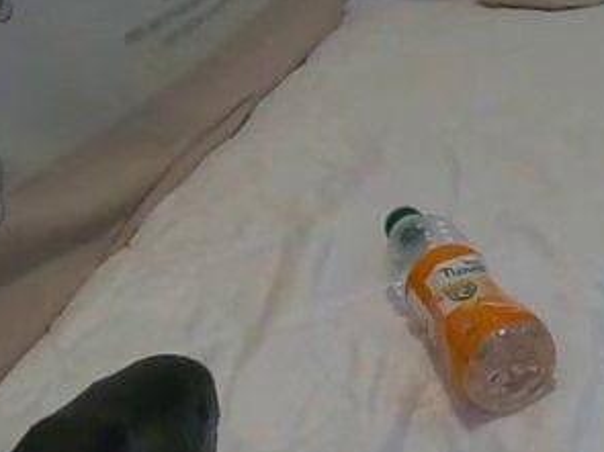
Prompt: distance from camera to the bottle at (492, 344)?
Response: 44.1 cm

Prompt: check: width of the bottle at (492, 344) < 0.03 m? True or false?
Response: false

